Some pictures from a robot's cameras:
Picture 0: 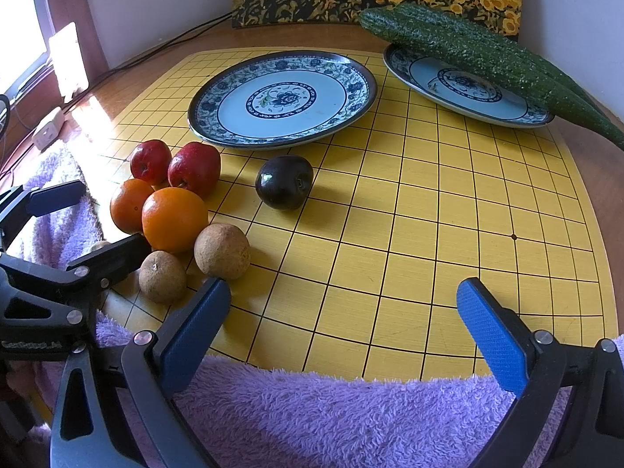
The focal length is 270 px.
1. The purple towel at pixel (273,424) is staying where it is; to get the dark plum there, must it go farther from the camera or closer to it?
closer
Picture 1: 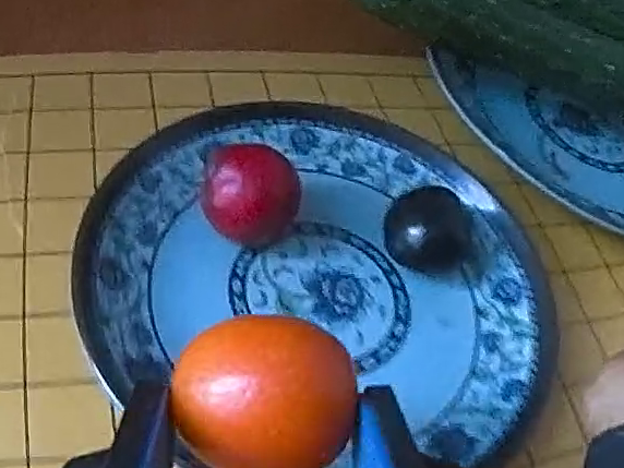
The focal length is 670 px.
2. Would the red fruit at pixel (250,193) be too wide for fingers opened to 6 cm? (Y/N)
N
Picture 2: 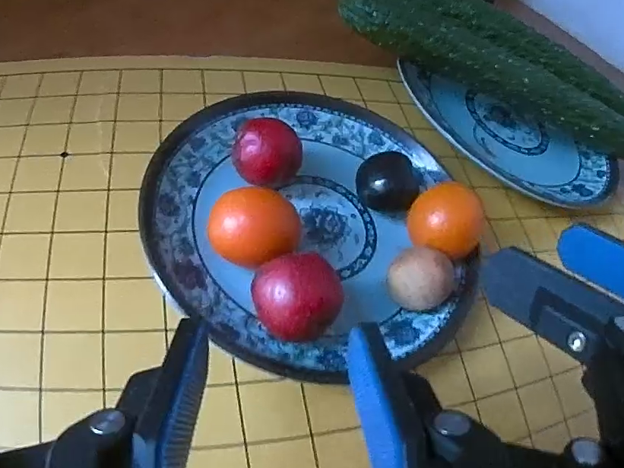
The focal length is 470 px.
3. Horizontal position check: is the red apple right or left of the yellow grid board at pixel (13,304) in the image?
right
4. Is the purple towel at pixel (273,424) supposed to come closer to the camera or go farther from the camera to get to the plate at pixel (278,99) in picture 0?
farther
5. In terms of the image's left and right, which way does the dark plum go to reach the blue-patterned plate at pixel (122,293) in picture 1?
left
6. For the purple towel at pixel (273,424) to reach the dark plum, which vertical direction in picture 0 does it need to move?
up
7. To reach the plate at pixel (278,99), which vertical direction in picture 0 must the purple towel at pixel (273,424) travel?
up
